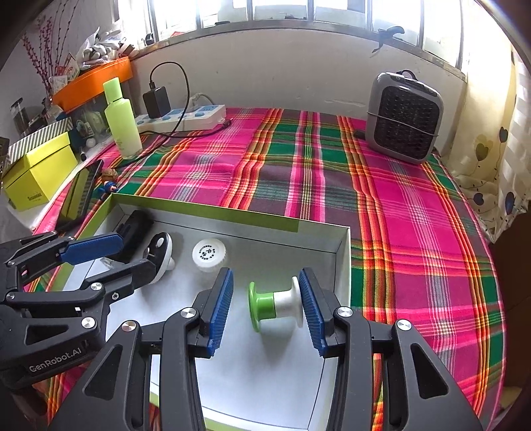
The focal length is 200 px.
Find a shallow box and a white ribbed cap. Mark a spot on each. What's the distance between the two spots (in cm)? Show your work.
Shallow box: at (319, 229), depth: about 14.4 cm
White ribbed cap: at (209, 254), depth: about 14.7 cm
Gap across the image: about 8.2 cm
Depth gap = 14.7 - 14.4 = 0.3 cm
Distance = sqrt(gap across the image^2 + depth gap^2) = sqrt(8.2^2 + 0.3^2) = 8.2 cm
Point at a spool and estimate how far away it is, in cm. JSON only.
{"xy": [277, 307], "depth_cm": 11.2}
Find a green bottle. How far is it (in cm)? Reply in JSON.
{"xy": [121, 119], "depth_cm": 24.5}
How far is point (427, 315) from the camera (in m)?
0.117
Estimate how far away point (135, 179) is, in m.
0.249
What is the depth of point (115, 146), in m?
0.356
